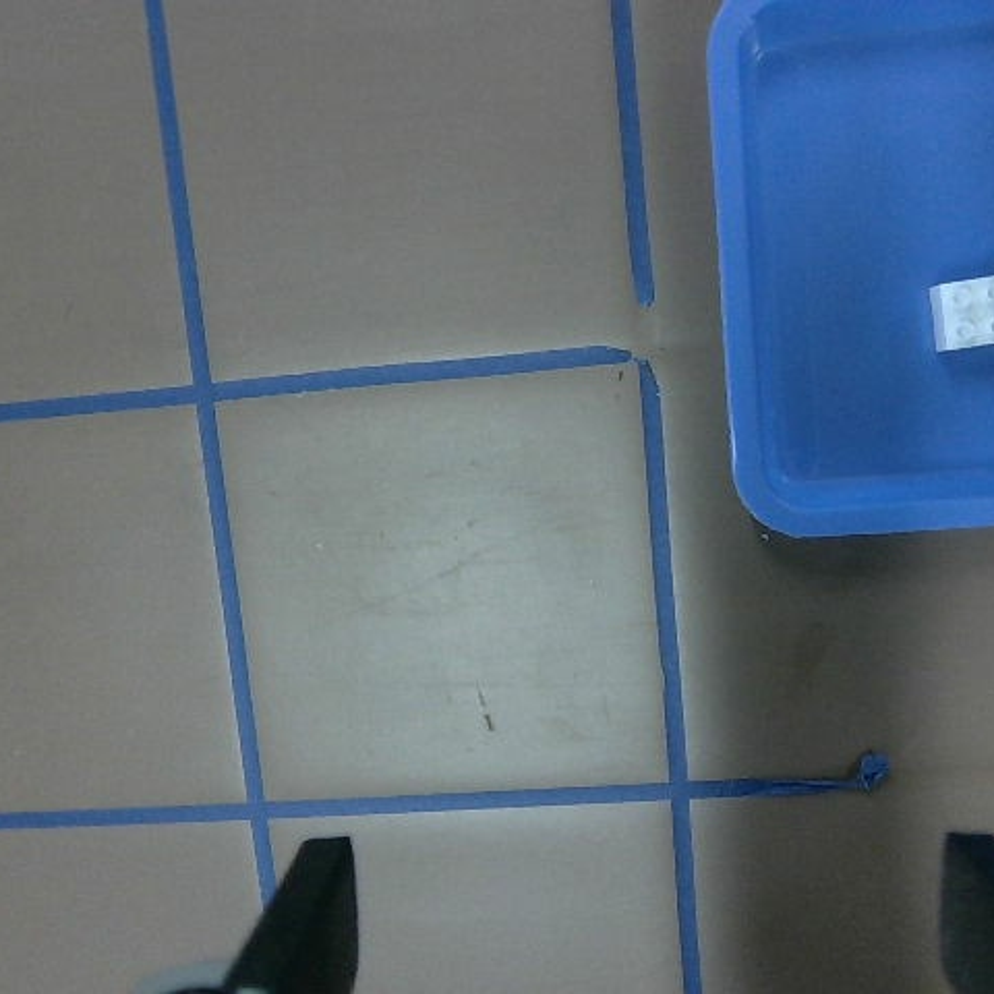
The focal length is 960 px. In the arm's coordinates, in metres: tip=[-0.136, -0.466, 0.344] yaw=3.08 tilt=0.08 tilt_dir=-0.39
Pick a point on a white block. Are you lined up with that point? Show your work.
White block: pixel (972, 309)
Going straight down, the gripper lands at: (661, 551)
Offset right in the picture ≈ 0.151 m
Offset up in the picture ≈ 0.120 m
Picture right, in the arm's axes = (cos(yaw), sin(yaw)) = (cos(3.08), sin(3.08)) = (-0.998, 0.062)
Picture up, in the arm's axes = (-sin(yaw), cos(yaw)) = (-0.062, -0.998)
Move = offset right × picture right + offset up × picture up = 0.151 × (-0.998, 0.062) + 0.120 × (-0.062, -0.998) = (-0.158, -0.110) m
New position = tip + move = (-0.136, -0.466) + (-0.158, -0.110) = (-0.294, -0.576) m
Distance to move = √((-0.158)² + (-0.110)²) = 0.193 m
Lined up (within 0.02 m)? 0.193 ≥ 0.02, so no
